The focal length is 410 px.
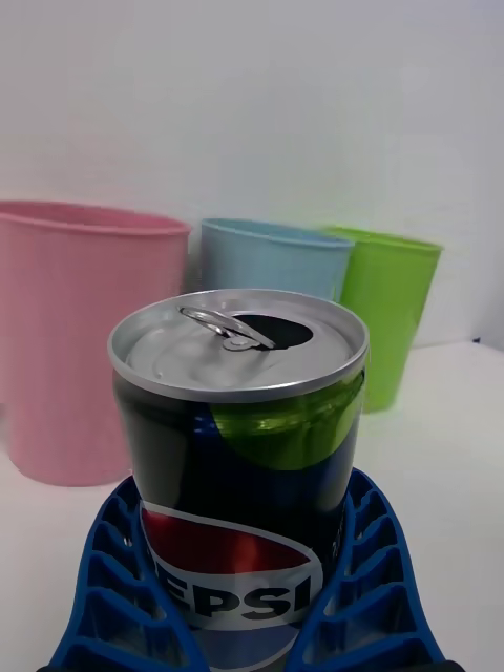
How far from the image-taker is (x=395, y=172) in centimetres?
61.1

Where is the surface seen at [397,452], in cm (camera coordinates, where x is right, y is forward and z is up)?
(16.7, 46.8, -13.0)

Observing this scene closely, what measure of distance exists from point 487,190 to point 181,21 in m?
0.59

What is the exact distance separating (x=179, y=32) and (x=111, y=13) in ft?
0.21

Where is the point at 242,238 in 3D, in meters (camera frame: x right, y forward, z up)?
(-0.007, 0.364, 0.088)

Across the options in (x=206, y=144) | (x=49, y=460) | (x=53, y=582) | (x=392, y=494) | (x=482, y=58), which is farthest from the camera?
(x=482, y=58)

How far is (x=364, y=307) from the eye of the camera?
0.49m

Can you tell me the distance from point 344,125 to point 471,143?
274 millimetres

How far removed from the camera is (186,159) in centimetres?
44.9

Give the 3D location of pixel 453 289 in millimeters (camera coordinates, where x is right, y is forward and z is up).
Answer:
(395, 800, 95)

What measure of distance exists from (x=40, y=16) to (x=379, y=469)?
52.3cm

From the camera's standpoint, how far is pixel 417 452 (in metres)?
0.47

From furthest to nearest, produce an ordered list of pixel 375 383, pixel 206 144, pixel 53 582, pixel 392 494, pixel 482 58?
pixel 482 58 → pixel 375 383 → pixel 206 144 → pixel 392 494 → pixel 53 582

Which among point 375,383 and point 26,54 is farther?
point 375,383

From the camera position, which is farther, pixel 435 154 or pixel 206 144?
pixel 435 154

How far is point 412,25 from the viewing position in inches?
20.94

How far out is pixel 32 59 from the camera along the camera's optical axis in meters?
0.35

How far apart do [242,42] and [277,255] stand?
25.6 cm

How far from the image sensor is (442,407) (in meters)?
0.59

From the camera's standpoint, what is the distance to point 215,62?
430 mm

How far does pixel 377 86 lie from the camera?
1.775ft

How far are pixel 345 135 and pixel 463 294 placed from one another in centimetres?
44.9

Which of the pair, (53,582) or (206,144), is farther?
(206,144)
